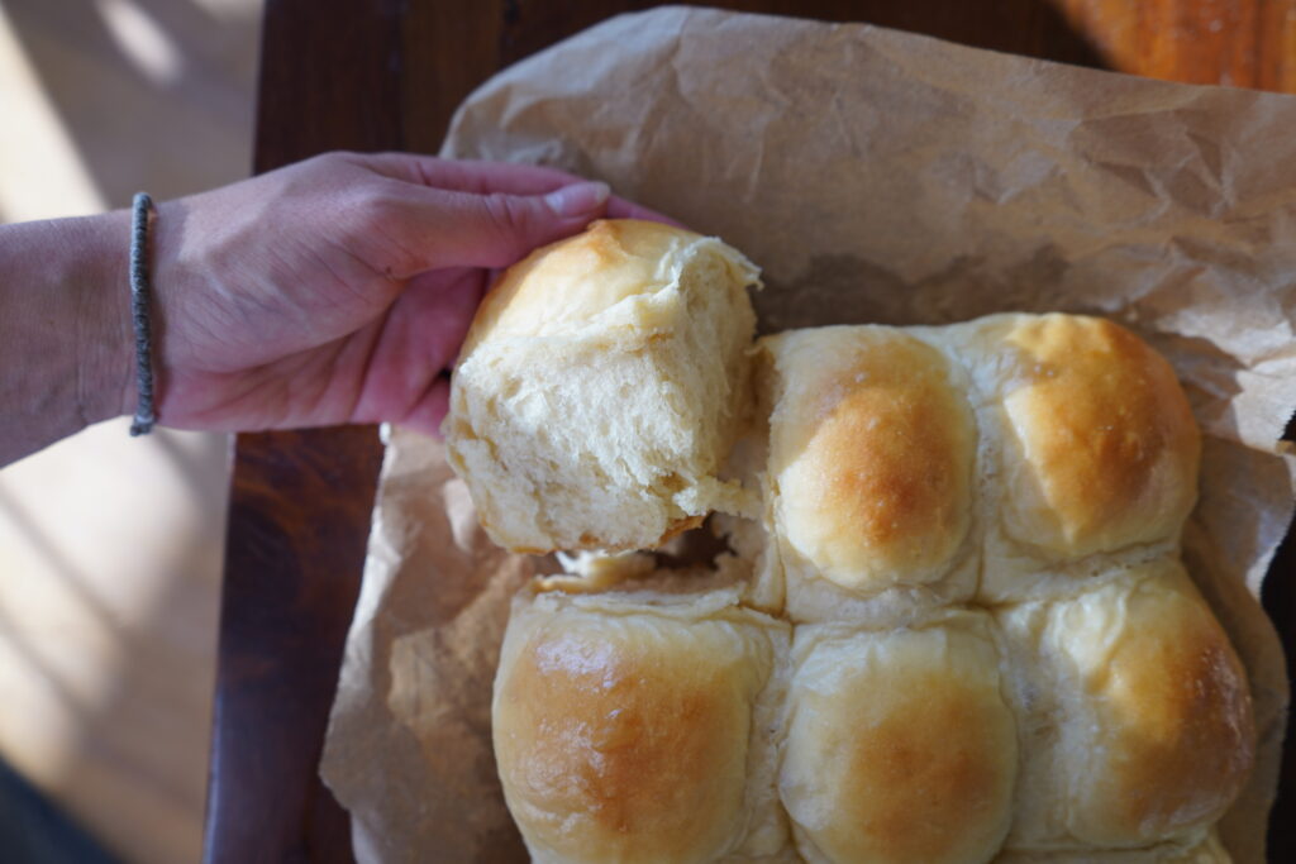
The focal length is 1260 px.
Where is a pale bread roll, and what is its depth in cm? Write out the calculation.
Pixel: (605, 388)
Opposite edges: (511, 549), (694, 233)
Apparent size = √((694 − 511)² + (549 − 233)²) = 365 px
True size ≈ 8.6 cm
Depth = focal length × true size / apparent size = 1260 × 8.6 / 365 = 29.7 cm
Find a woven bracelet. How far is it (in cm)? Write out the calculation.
Pixel: (142, 311)
Opposite edges: (142, 192), (144, 433)
Apparent size = √((144 − 142)² + (433 − 192)²) = 241 px
True size ≈ 6.1 cm
Depth = focal length × true size / apparent size = 1260 × 6.1 / 241 = 31.9 cm
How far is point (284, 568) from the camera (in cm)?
37.0
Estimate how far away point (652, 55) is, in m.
0.338
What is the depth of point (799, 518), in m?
0.298
